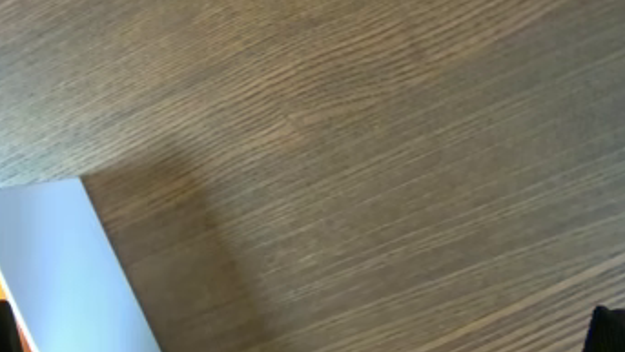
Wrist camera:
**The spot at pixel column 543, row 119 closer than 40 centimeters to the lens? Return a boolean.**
True

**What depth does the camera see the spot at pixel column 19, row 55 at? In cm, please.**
31.8 centimeters

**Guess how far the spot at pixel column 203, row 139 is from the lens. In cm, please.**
31.0 centimeters

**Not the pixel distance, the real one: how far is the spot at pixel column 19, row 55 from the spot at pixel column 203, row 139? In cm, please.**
11.4 centimeters

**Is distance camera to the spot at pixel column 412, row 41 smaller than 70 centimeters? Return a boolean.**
True

